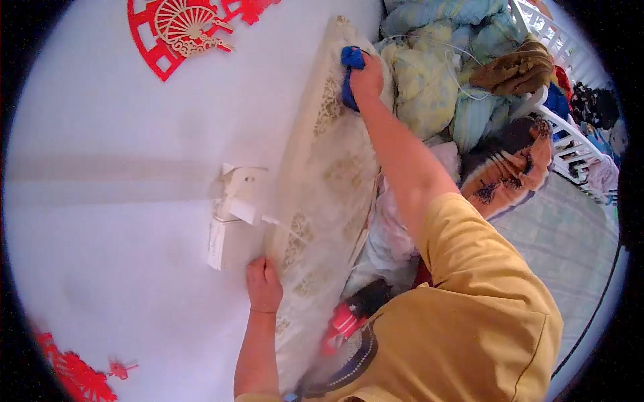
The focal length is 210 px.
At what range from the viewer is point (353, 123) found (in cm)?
48.1

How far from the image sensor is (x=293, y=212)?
17.18 inches

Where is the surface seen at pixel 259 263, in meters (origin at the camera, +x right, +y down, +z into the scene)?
(-0.121, 0.132, 0.398)

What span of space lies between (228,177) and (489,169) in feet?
2.340

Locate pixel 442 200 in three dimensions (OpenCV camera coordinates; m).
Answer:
(0.163, 0.002, 0.237)

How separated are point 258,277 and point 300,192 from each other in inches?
7.85

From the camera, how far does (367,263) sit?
0.898 m

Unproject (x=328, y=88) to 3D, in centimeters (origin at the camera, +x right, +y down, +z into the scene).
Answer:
(2.0, -23.4, 39.4)

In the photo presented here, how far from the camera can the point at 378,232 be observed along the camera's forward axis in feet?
2.738

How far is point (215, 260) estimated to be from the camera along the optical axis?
303 mm

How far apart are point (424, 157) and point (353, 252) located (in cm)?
56.2

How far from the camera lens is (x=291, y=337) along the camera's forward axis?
0.598 metres

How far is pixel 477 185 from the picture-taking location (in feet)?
1.664

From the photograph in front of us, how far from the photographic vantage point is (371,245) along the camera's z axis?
0.871 m

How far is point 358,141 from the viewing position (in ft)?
1.691

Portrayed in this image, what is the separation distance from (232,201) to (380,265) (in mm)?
780
